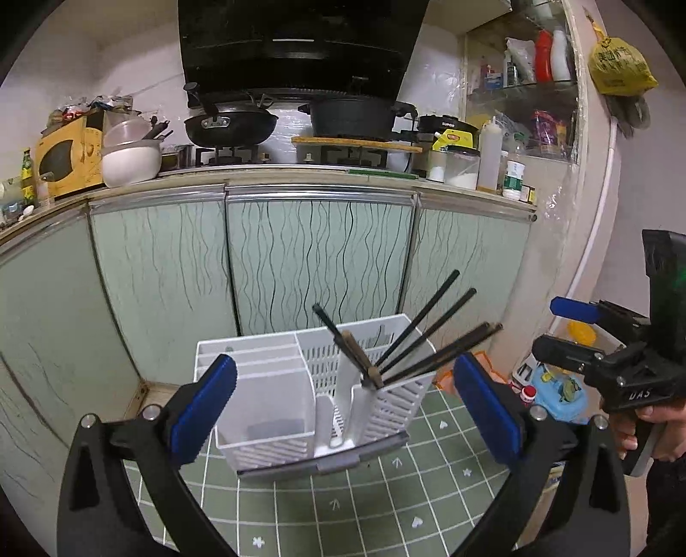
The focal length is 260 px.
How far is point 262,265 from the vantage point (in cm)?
62.1

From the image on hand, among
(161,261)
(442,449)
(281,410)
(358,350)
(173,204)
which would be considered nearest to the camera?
(358,350)

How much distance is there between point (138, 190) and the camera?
1.550ft

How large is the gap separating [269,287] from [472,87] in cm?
126.5

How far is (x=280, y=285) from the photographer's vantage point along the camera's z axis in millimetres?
654

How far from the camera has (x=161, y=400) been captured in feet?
2.451

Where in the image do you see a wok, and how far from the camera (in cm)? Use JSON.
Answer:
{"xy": [231, 124], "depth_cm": 60.8}

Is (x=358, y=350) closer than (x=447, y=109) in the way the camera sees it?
Yes

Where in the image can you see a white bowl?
[128, 158]

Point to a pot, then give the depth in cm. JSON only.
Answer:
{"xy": [352, 115], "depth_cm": 68.2}

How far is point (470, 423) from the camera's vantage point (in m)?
0.364

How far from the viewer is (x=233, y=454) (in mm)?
218

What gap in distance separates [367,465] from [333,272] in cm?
45.8

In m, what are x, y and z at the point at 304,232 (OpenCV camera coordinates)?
(-0.092, -0.122, 0.603)

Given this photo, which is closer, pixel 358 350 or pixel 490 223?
pixel 358 350

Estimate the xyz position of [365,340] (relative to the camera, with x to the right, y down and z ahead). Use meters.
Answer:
(0.027, 0.067, 0.312)

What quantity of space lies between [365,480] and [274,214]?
544 mm

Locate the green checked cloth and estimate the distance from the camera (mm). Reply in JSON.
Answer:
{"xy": [365, 505], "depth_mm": 244}

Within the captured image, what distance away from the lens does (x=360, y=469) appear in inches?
11.57

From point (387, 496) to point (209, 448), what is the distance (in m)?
0.253

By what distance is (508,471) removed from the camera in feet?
0.869

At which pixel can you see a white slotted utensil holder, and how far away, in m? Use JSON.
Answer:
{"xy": [279, 403], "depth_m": 0.225}

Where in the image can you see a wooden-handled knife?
[365, 360]
